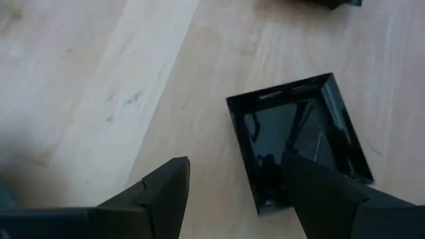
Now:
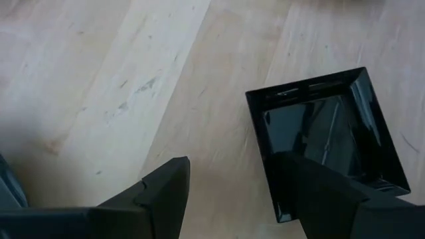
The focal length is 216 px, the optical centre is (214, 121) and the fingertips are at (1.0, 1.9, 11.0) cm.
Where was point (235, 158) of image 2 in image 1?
[217, 160]
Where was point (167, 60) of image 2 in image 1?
[152, 75]
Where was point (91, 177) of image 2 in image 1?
[79, 186]
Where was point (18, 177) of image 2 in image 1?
[10, 189]
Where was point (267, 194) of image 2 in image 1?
[248, 192]
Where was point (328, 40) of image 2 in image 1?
[299, 55]
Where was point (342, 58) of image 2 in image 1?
[313, 70]
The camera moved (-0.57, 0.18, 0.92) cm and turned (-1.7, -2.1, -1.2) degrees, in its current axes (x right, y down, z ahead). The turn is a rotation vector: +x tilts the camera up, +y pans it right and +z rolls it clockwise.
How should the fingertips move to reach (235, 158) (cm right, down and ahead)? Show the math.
Match in image 1: (217, 160)
Lens distortion: small
Without the rotation = (217, 160) rotated by (1.7, 2.1, 1.2) degrees = (224, 154)
Parallax in x = 224 - 235 = -11 px
Pixels from centre = 224 - 214 = 10 px
Depth = (focal length * move right - pixels from centre * move ahead) / parallax = (216 * (-0.57) - 10 * 0.92) / (-11) = (-123.12 - 9.2) / (-11) = -132.32 / (-11) = 12.0 cm
Right of the camera = (x - centre x) * depth / focal length = (235 - 214) * 12.0 / 216 = 1.2 cm
Down from the camera = (y - centre y) * depth / focal length = (158 - 121) * 12.0 / 216 = 2.1 cm
Offset = (right, down, depth) - fingertips = (1.2, 2.1, 12.0) - (1.0, 1.9, 11.0) = (0.2, 0.2, 1.0) cm
Between the fingers? maybe
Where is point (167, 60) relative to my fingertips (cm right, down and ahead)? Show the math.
Match in image 1: (152, 75)
Lens distortion: small
Without the rotation = (152, 75) rotated by (1.7, 2.1, 1.2) degrees = (161, 68)
Parallax in y = 68 - 60 = 8 px, too small to triangulate
Depth ~ 12.2 cm
Right of the camera = (x - centre x) * depth / focal length = (167 - 214) * 12.2 / 216 = -2.7 cm
Down from the camera = (y - centre y) * depth / focal length = (60 - 121) * 12.2 / 216 = -3.4 cm
Offset = (right, down, depth) - fingertips = (-2.7, -3.4, 12.2) - (1.0, 1.9, 11.0) = (-3.7, -5.3, 1.2) cm
Between the fingers? no
